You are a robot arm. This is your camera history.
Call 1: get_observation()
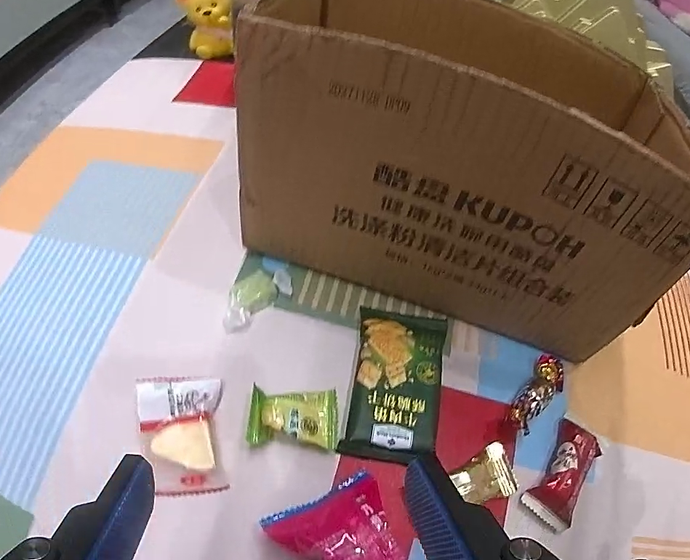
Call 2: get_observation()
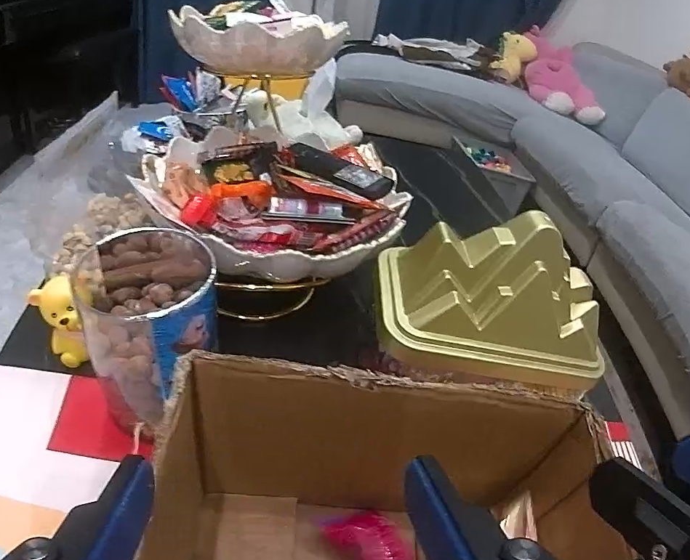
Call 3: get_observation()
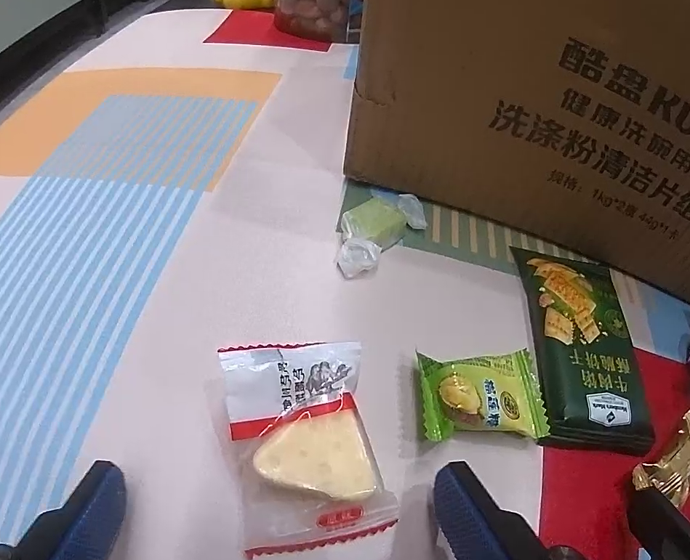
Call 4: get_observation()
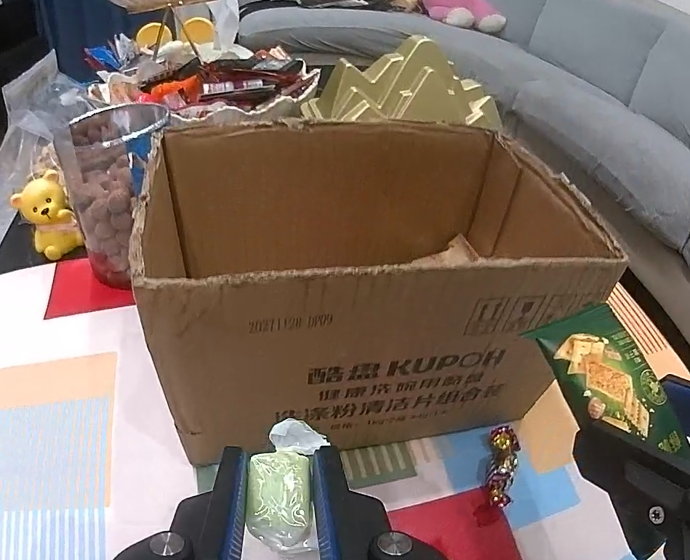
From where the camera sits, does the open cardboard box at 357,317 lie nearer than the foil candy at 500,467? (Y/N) Y
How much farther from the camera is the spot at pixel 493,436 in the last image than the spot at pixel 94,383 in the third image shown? 0.15 meters
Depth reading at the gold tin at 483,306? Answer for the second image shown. 0.32 meters
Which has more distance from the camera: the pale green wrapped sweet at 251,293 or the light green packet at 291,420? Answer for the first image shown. the pale green wrapped sweet
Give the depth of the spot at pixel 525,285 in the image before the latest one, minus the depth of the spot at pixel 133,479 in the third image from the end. 0.08 meters
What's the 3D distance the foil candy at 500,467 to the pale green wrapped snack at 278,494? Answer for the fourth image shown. 0.19 meters
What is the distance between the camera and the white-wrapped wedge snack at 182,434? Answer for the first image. 0.20 meters
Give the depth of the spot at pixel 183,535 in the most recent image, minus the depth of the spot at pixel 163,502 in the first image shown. -0.11 meters
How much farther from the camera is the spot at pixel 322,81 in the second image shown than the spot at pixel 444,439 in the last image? 0.39 meters
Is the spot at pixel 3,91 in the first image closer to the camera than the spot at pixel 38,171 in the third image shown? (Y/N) N
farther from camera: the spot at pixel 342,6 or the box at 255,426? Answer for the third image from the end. the spot at pixel 342,6
